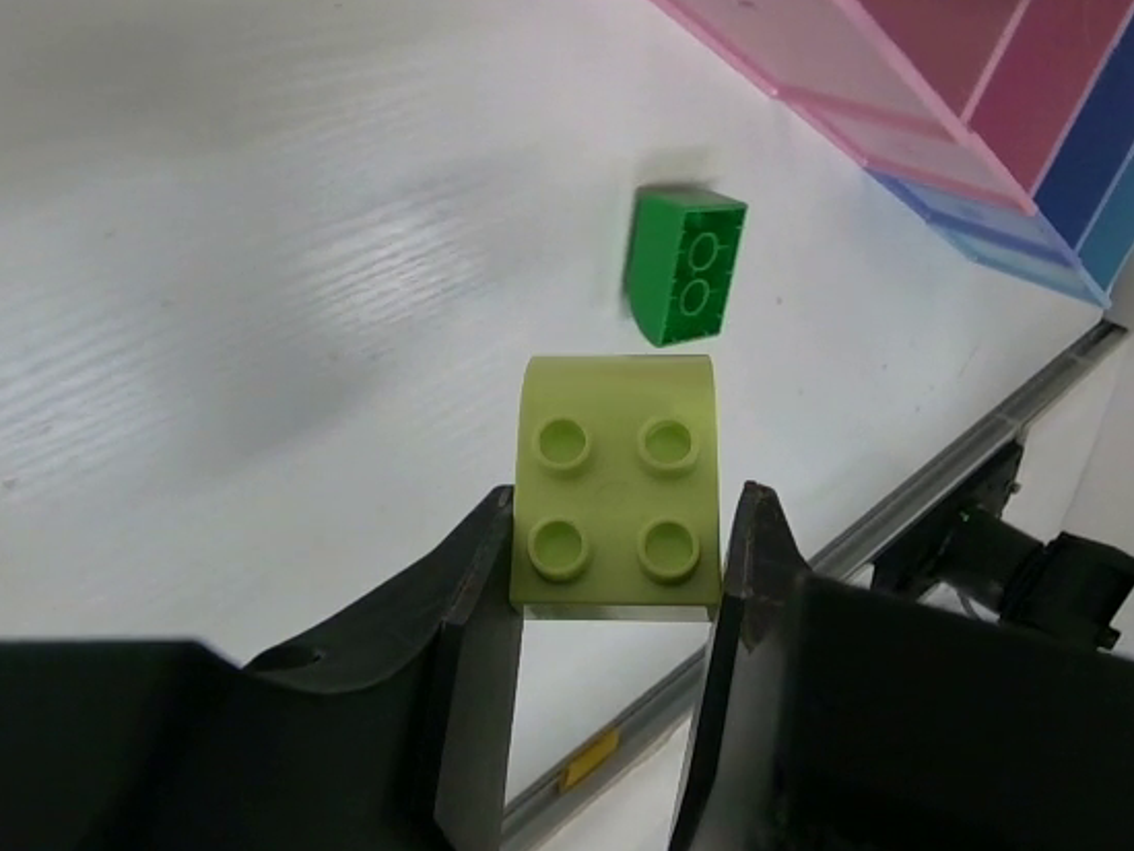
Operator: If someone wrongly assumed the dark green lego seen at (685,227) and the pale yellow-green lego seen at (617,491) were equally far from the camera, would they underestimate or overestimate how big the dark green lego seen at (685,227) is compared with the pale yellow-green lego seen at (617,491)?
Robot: Underestimate.
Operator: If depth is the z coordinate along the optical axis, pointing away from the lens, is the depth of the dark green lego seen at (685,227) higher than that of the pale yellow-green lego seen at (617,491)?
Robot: Yes.
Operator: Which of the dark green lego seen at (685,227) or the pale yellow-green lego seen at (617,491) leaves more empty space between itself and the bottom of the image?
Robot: The dark green lego.
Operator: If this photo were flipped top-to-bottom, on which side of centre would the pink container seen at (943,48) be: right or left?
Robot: Right.
